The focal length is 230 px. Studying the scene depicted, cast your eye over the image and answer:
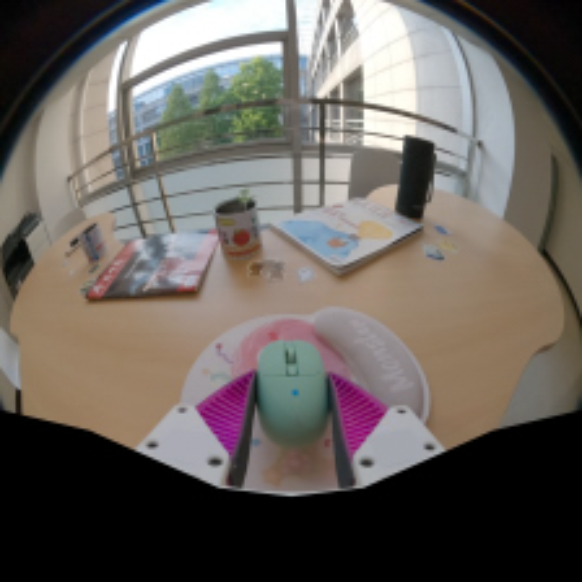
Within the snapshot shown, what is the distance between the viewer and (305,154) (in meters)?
1.433

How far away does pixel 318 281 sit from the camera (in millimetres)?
332

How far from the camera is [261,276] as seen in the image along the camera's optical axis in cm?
34.6

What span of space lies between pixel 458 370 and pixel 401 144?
1799 mm

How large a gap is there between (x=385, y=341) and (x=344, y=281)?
0.126 meters

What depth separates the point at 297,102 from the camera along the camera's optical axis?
1132 mm

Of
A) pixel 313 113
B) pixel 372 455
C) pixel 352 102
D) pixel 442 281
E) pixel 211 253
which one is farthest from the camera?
pixel 313 113

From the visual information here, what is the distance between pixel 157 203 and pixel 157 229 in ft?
0.947

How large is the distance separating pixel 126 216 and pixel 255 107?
163.8 centimetres

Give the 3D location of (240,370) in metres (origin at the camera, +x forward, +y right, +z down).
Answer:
(0.225, -0.054, 0.084)

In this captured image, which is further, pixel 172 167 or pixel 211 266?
pixel 172 167

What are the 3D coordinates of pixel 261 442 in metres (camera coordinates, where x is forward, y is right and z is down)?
(0.168, -0.027, 0.136)

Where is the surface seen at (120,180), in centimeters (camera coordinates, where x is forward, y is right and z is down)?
(150.6, -164.6, -105.8)

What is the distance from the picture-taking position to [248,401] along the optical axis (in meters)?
0.113

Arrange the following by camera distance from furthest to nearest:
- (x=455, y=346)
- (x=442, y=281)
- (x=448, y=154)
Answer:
1. (x=448, y=154)
2. (x=442, y=281)
3. (x=455, y=346)

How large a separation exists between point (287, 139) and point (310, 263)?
147.9 cm

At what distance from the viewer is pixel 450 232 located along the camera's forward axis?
0.461 metres

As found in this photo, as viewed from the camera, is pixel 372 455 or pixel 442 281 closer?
pixel 372 455

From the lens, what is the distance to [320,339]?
249mm

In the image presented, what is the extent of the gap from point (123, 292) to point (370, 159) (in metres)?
1.261

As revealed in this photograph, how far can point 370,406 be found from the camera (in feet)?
0.339

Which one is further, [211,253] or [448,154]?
[448,154]

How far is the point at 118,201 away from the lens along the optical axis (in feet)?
5.461
